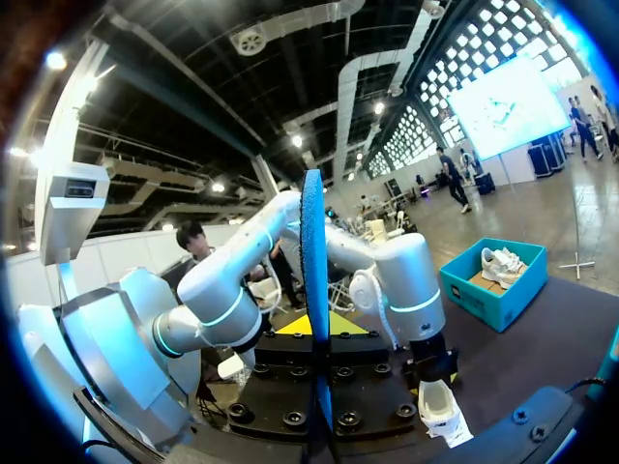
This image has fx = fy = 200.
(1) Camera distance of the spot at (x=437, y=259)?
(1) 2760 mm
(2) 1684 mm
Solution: (1)
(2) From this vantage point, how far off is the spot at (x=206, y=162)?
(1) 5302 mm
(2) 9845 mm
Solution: (1)
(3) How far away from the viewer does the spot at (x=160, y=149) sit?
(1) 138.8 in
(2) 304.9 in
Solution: (1)
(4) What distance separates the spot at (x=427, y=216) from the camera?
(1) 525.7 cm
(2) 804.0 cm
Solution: (1)
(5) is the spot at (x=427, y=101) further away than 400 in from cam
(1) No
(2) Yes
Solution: (1)
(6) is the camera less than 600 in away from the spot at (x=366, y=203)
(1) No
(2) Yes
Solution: (2)
